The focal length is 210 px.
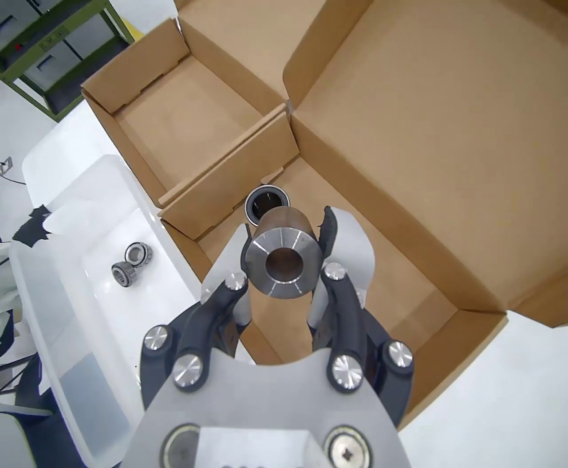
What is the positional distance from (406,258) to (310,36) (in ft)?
0.879

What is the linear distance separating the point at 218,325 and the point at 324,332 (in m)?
0.039

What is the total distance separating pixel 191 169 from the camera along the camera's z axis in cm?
34.0

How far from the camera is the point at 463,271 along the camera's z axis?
19.2 centimetres

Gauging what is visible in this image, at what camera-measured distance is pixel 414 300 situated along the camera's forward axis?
24.8 cm

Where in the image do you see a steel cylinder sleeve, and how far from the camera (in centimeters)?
[284,262], 10.3 centimeters

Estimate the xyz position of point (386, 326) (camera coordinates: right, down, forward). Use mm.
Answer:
(132, 121, 246)

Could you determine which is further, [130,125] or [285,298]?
[130,125]

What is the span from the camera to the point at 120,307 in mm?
309

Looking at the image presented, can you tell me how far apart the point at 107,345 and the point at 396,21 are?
532 mm

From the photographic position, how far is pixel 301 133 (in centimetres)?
27.5

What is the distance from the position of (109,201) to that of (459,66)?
44.3 centimetres

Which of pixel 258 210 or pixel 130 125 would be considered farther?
pixel 130 125

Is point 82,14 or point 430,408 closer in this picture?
point 430,408

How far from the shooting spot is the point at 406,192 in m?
0.207

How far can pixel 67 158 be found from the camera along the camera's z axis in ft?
1.330

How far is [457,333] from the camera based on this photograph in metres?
0.206

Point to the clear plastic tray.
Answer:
[54, 310]

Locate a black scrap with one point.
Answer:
[31, 223]

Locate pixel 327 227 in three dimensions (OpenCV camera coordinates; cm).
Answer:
(2.6, 0.1, 10.9)
